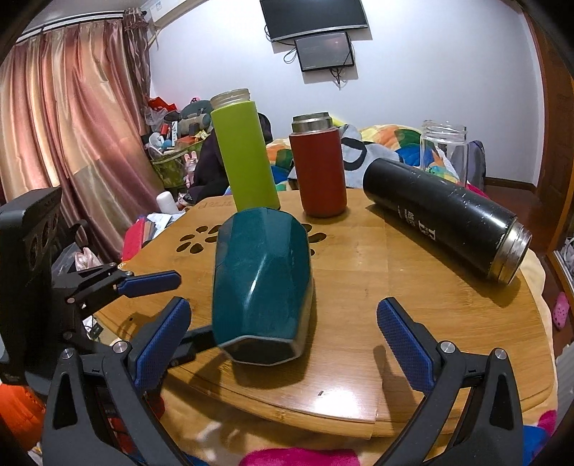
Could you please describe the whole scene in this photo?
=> A wooden table stands in a room with pale walls, pinkish-brown curtains and dark screens mounted high up. On the table are a teal block-like object, a green cylinder, a red cylinder and a black cylinder lying on its side, with a clear glass jar near the back. Black gripper parts with blue pads reach in from the edges, and colourful fabric and assorted clutter can be seen around the table.
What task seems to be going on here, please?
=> Possibly grasping the teal object
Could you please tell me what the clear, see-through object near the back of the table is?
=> A glass jar
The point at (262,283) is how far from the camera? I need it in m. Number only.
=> 0.112
